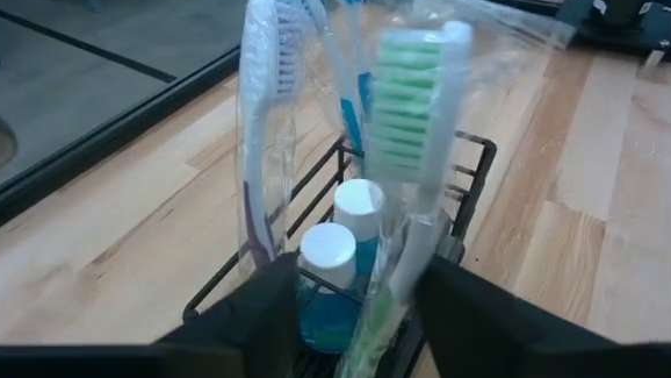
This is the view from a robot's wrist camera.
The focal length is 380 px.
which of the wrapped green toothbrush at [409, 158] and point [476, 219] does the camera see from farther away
point [476, 219]

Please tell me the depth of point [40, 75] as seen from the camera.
215.3cm

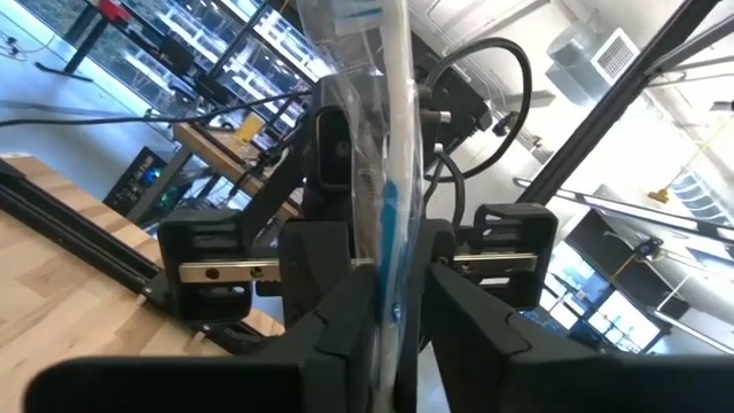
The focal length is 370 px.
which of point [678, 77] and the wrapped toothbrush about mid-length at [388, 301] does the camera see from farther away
point [678, 77]

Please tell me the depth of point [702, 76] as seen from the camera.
245.7cm

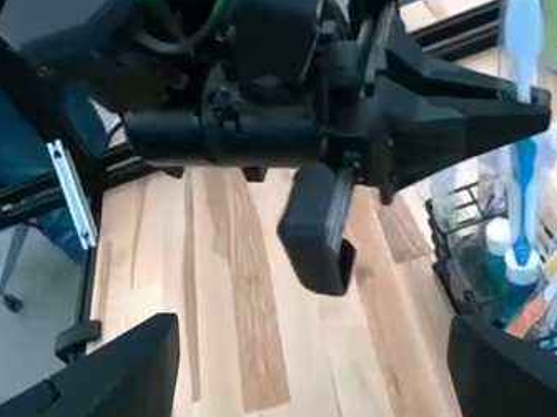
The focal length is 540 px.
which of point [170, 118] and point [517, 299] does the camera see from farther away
point [517, 299]

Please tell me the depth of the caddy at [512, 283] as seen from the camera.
40.5cm

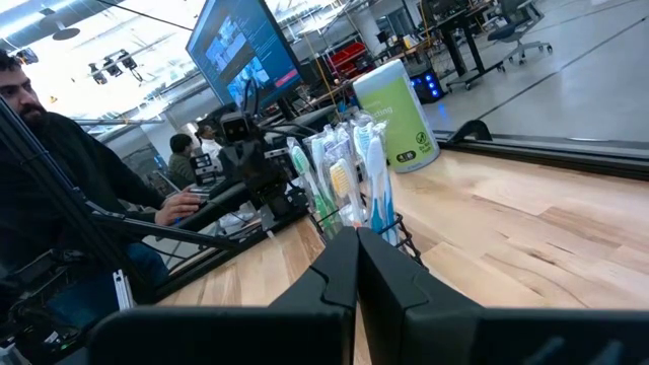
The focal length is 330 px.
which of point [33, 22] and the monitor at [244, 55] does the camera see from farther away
point [33, 22]

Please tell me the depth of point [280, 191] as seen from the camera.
75.1cm

